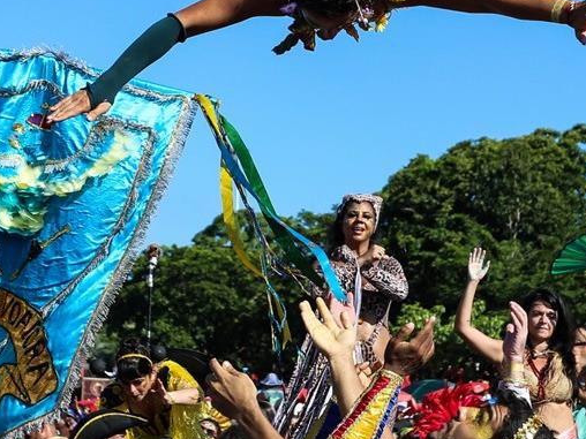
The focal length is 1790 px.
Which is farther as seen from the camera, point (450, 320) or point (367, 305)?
point (450, 320)

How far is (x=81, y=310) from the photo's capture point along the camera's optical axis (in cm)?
764

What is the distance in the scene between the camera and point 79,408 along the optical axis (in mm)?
9048

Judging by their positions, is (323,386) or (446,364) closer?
(323,386)

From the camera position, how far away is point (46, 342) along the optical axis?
752 cm

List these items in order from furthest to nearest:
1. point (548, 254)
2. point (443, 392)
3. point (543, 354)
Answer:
1. point (548, 254)
2. point (543, 354)
3. point (443, 392)

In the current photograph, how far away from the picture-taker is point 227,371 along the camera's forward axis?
14.7 ft

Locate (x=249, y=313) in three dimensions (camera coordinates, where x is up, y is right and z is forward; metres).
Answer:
(-1.96, -0.90, 37.48)

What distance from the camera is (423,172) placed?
32.8 meters

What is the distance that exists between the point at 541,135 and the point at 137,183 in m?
27.6

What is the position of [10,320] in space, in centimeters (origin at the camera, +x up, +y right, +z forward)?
(-43, -119, 755)

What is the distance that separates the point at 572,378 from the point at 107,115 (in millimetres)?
2515

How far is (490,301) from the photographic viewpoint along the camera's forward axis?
28147mm

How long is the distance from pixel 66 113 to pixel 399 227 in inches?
984

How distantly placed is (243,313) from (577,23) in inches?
1259

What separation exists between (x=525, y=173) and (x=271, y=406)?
83.8ft

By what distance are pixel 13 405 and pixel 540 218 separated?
25.7 metres

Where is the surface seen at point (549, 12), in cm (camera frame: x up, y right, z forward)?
(69, 86, 595)

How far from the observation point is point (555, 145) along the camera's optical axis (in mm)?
34391

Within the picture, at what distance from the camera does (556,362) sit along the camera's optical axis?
834 cm

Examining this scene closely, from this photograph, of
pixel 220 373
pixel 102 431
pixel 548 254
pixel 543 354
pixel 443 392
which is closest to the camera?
pixel 220 373

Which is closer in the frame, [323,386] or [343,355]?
[343,355]

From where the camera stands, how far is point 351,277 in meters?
7.82
